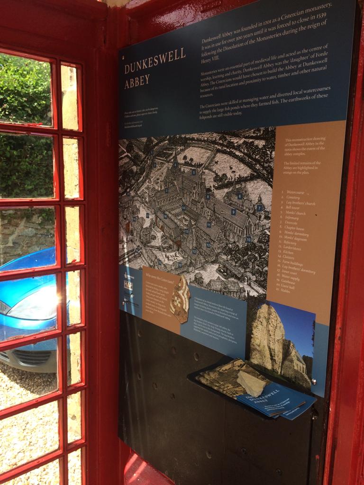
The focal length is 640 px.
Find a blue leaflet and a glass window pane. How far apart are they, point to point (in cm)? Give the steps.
Blue leaflet: pixel (278, 400), depth ≈ 146.7 cm
Glass window pane: pixel (69, 97), depth ≈ 182.2 cm
Difference in the image plane ≈ 94.5 cm
Depth difference = 182.2 - 146.7 = 35.5 cm
Straight-line distance = sqrt(difference in the image plane^2 + depth difference^2) = sqrt(94.5^2 + 35.5^2) = 100.9 cm
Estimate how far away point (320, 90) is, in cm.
141.7
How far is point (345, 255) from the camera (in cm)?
142.1
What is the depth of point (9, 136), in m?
1.715
